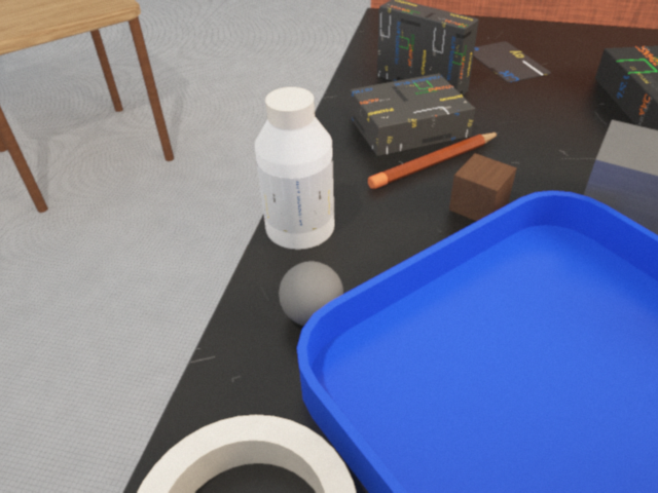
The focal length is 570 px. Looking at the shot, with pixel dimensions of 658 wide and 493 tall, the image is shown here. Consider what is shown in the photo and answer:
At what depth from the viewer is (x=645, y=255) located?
0.38 metres

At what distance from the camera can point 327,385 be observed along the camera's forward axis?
32.6 cm

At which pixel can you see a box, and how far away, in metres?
[410, 113], 0.491 metres

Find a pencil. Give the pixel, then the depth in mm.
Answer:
(429, 160), 476 mm

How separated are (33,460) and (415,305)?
978 mm

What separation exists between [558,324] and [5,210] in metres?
1.62

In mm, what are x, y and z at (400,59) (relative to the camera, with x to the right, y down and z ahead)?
(72, -188, 574)

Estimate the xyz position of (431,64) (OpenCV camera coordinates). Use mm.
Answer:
(100, -177, 554)

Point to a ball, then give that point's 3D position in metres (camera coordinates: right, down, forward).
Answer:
(308, 290), at (-0.011, 0.026, 0.336)

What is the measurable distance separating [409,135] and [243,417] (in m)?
0.29

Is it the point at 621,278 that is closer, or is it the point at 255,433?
the point at 255,433

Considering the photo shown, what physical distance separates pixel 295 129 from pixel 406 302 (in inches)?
5.15

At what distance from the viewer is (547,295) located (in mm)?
371

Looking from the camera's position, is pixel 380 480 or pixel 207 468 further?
pixel 207 468

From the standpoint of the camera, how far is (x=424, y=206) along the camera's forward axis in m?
0.45

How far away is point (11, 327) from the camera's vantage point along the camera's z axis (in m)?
1.29

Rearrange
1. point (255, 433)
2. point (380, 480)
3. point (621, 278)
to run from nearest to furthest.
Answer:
point (380, 480), point (255, 433), point (621, 278)

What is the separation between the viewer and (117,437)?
3.573 ft

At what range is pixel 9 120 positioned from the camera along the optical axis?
194.8 cm

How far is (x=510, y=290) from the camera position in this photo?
37.5 centimetres
